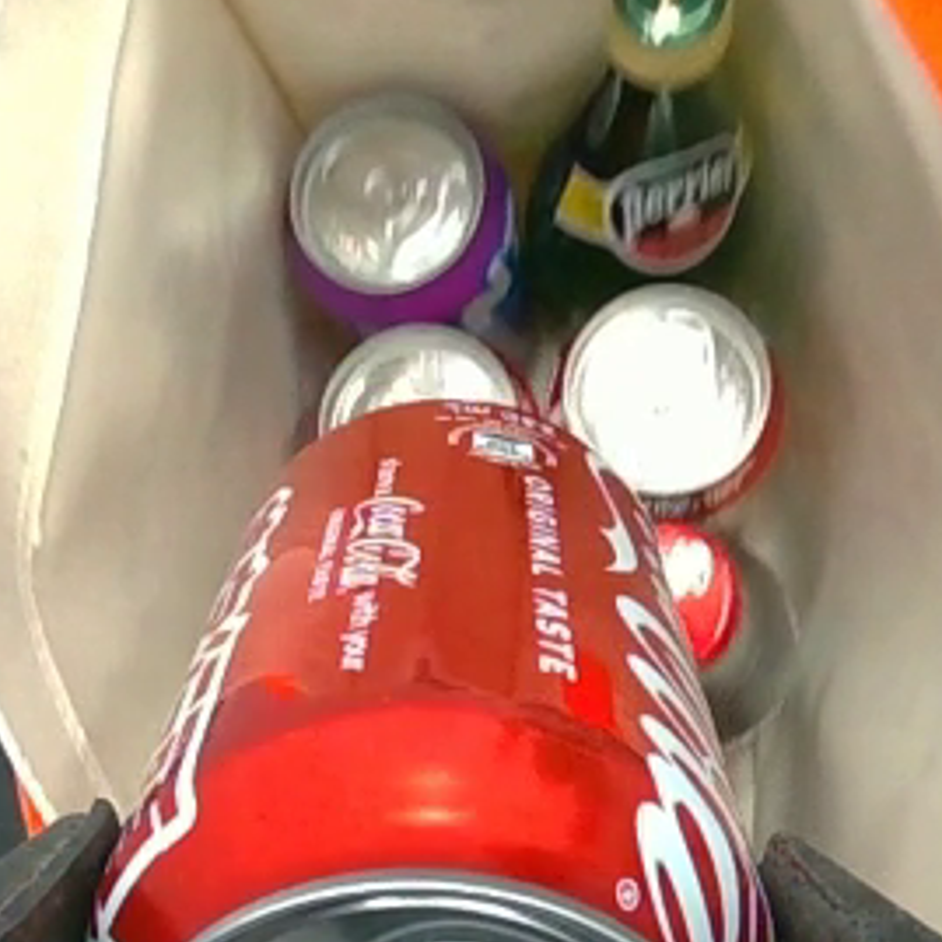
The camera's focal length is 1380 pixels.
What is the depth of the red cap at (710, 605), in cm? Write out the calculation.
Actual size ≈ 3.3 cm
Endpoints: (684, 527), (725, 650)
Size in pixels = √((725 - 684)² + (650 - 527)²) = 130 px
Depth = focal length · actual size / size in pixels = 1380 · 3.3 / 130 = 35.0 cm
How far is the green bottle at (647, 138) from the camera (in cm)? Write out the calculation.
Actual size ≈ 4.6 cm
Endpoints: (576, 122), (746, 161)
Size in pixels = √((746 - 576)² + (161 - 122)²) = 174 px
Depth = focal length · actual size / size in pixels = 1380 · 4.6 / 174 = 36.5 cm
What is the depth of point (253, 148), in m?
0.359
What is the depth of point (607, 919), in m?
0.102
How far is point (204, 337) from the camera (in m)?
0.338
